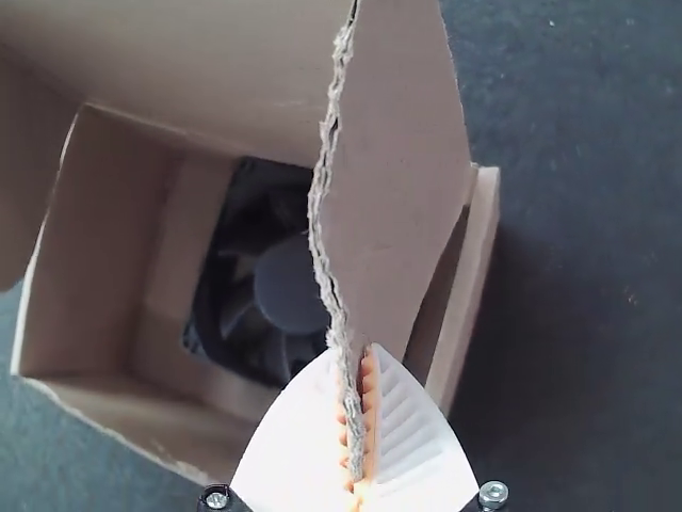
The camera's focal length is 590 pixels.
1. I'm trying to figure out if point (95, 392) or point (104, 466) is closer to the camera. Which? Tell me briefly.
Point (95, 392) is the nearer one.
2. i need the depth for the black square cooling fan at (261, 293)
Measure in centimeters. A rough figure will do. Tell me briefly.
25 cm from the camera.
3. In terms of distance from the camera, does point (313, 414) exceed point (281, 214)? True or false?
False.
4. How far is the black square cooling fan at (261, 293) to point (493, 318) (centimeters)? A rough figure will do. Tell me briefly.
Somewhere around 10 cm.
5. What depth would a depth sensor at the camera report for point (87, 457) (centimeters)? A rough figure will do. Tell me briefly.
30 cm or so.
6. Does point (493, 318) lie beyond 10 cm of the camera? True or false?
True.
7. So how far away from us is point (290, 169) in this picture (centimeters)? A rough figure will do. Tell me briefly.
26 cm, roughly.
